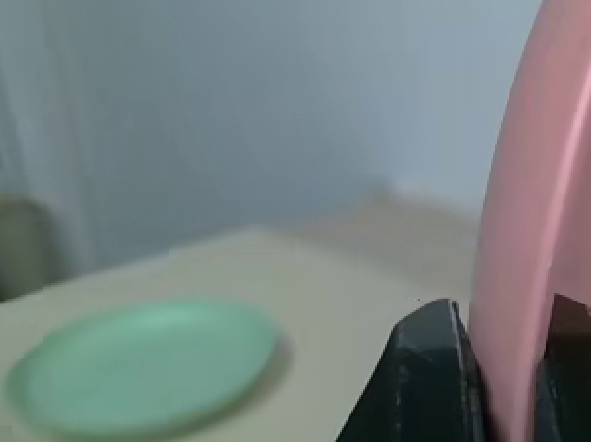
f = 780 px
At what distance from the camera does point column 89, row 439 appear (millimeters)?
The camera is 533 mm from point column 89, row 439.
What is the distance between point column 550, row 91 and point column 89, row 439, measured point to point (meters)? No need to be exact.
About 0.51 m apart.
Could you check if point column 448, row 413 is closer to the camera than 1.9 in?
Nope
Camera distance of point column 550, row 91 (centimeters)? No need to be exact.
Its depth is about 7 cm.
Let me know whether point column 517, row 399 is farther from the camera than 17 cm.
Nope
